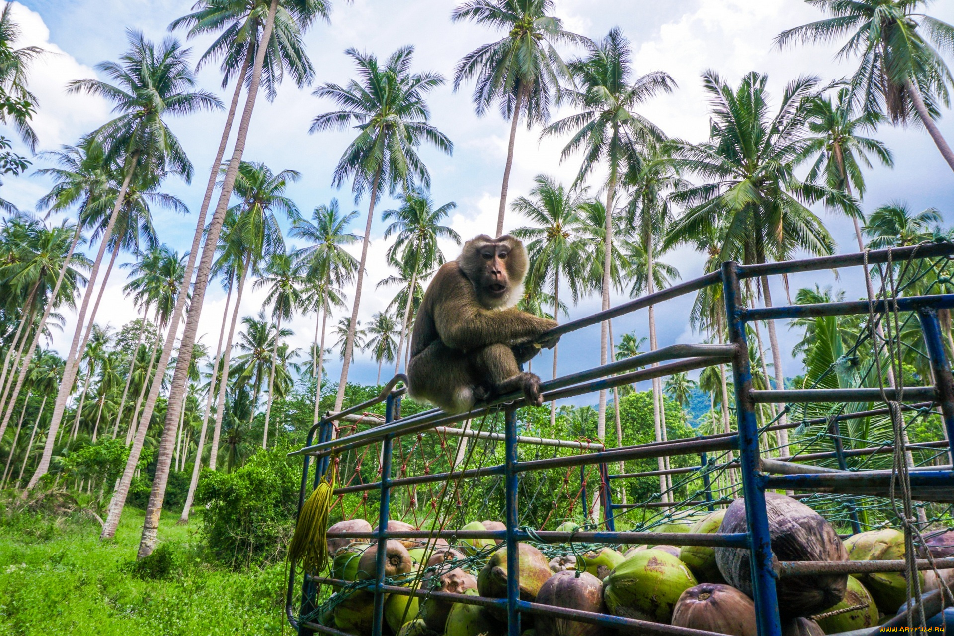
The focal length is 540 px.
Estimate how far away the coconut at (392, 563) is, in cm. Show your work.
Edge pixels: (356, 575), (412, 564)
Physical size ≈ 38.9 cm
Size in the image = √((412 − 356)² + (575 − 564)²) = 57 px
Distance from the camera = focal length × physical size ÷ size in the image = 540 × 38.9 ÷ 57 = 368.5 cm
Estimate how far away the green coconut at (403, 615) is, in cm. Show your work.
Edge pixels: (396, 594), (396, 633)
Physical size ≈ 24.7 cm
Size in the image = 633 − 594 = 39 px
Distance from the camera = focal length × physical size ÷ size in the image = 540 × 24.7 ÷ 39 = 342.0 cm
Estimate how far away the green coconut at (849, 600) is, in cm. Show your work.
Edge pixels: (864, 586), (825, 633)
Physical size ≈ 23.4 cm
Size in the image = √((864 − 825)² + (633 − 586)²) = 61 px
Distance from the camera = focal length × physical size ÷ size in the image = 540 × 23.4 ÷ 61 = 207.1 cm
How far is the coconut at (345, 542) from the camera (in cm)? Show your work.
Edge pixels: (327, 543), (371, 525)
Physical size ≈ 38.5 cm
Size in the image = √((371 − 327)² + (543 − 525)²) = 48 px
Distance from the camera = focal length × physical size ÷ size in the image = 540 × 38.5 ÷ 48 = 433.1 cm
